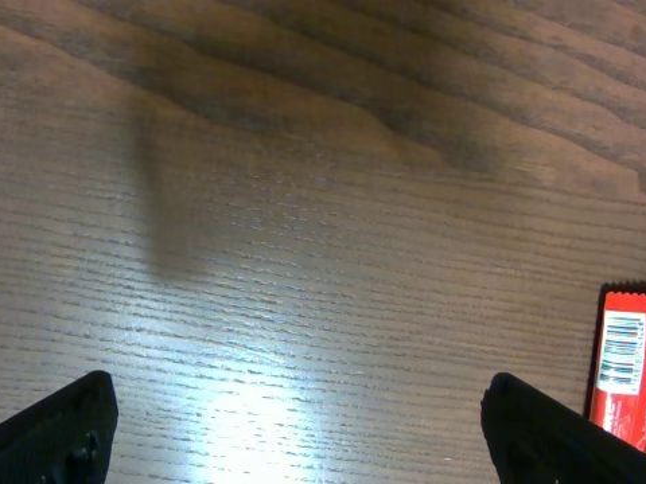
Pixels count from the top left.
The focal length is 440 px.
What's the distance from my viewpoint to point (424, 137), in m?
0.156 meters
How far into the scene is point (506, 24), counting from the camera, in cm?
15.3 centimeters
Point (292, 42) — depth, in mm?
142 millimeters
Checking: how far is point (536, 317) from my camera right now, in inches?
7.0 inches
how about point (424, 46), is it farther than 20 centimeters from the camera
nope
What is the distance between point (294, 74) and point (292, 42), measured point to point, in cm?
1.0 centimeters
